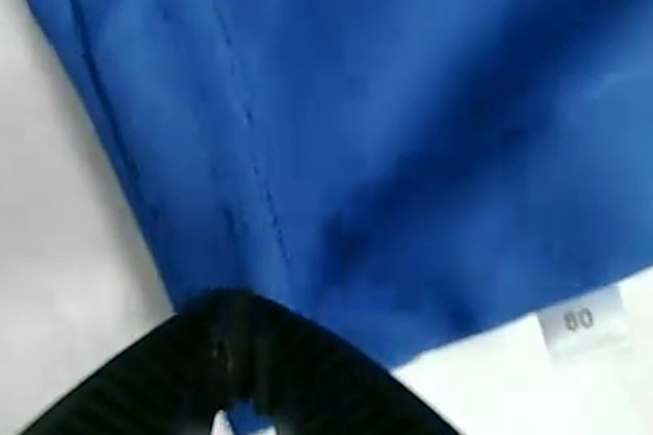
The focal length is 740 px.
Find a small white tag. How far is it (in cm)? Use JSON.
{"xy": [589, 323], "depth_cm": 15.5}
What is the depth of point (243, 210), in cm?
13.7
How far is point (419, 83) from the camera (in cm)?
13.5
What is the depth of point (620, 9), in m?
0.132
